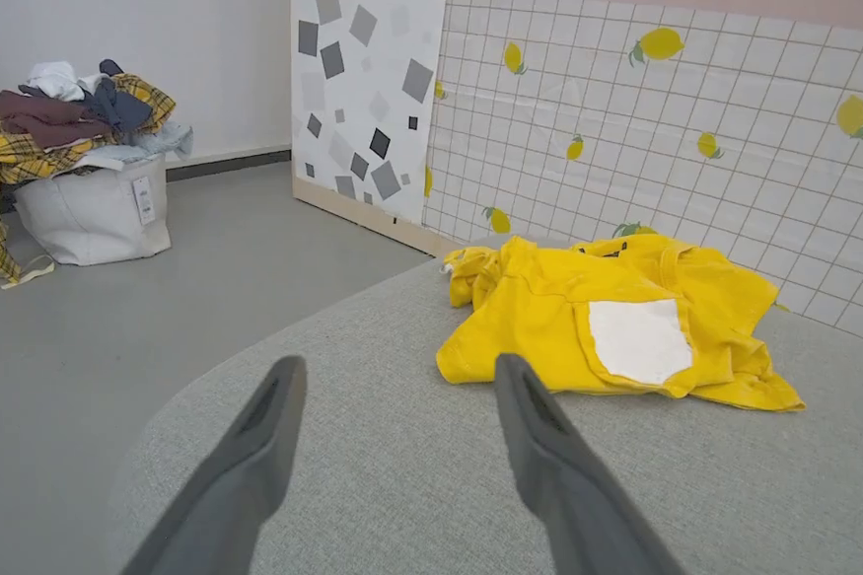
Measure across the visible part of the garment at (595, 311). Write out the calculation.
Physical size ≈ 22.6 cm
Opposite edges: (451, 299), (754, 325)
Apparent size = √((754 − 451)² + (325 − 299)²) = 304 px
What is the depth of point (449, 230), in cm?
126.6
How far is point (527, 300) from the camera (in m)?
0.307
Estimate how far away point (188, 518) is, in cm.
6.7
